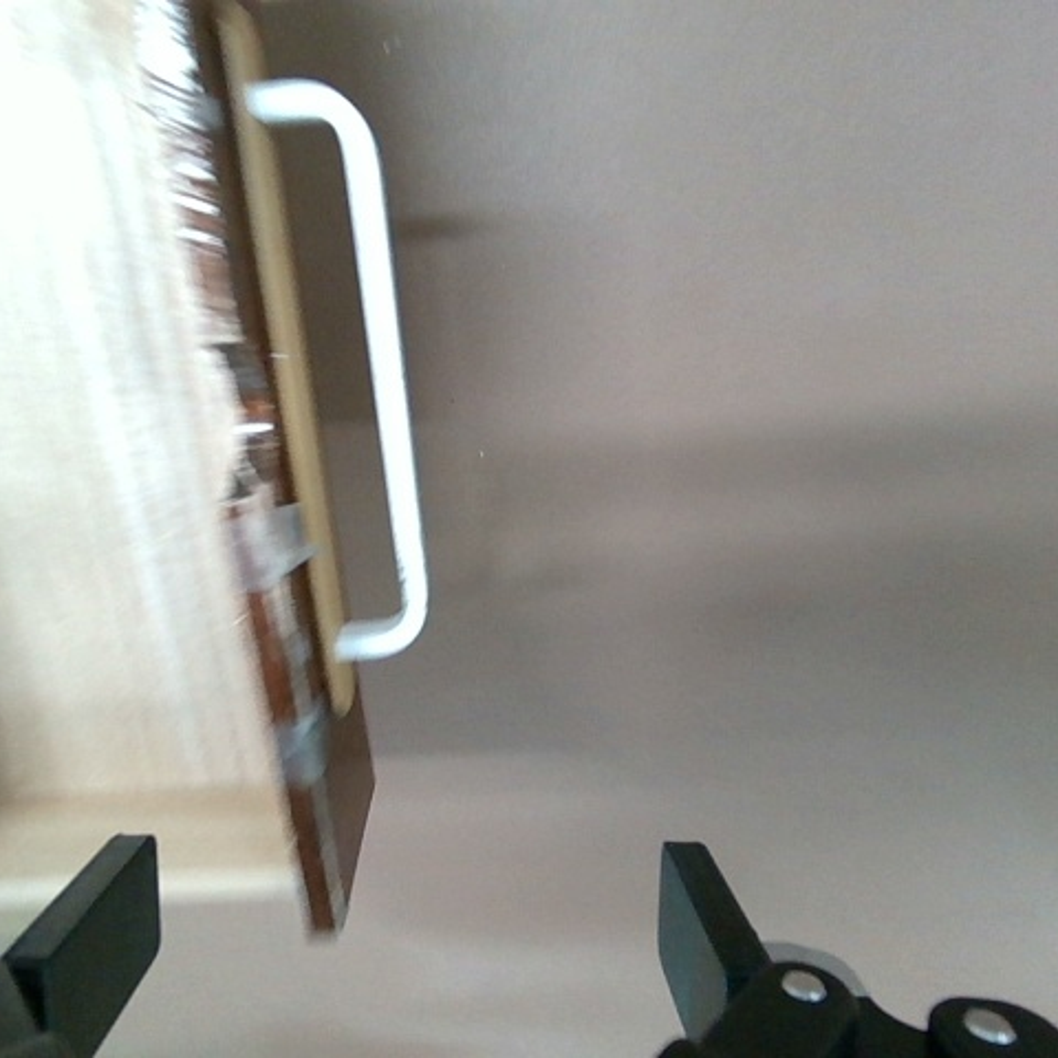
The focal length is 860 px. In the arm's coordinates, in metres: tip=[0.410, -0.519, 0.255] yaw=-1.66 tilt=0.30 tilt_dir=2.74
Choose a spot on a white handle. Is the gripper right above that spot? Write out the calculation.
White handle: at (274, 100)
Spot straight below the gripper: (494, 468)
Offset right in the picture ≈ -0.049 m
Offset up in the picture ≈ 0.144 m
Picture right, in the arm's axes = (cos(yaw), sin(yaw)) = (cos(-1.66), sin(-1.66)) = (-0.089, -0.996)
Picture up, in the arm's axes = (-sin(yaw), cos(yaw)) = (0.996, -0.089)
Move = offset right × picture right + offset up × picture up = -0.049 × (-0.089, -0.996) + 0.144 × (0.996, -0.089) = (0.148, 0.036) m
Target = tip + move = (0.410, -0.519) + (0.148, 0.036) = (0.558, -0.483) m
Length of the move = √(0.148² + 0.036²) = 0.152 m
Lined up (within 0.02 m)? 0.152 ≥ 0.02, so no
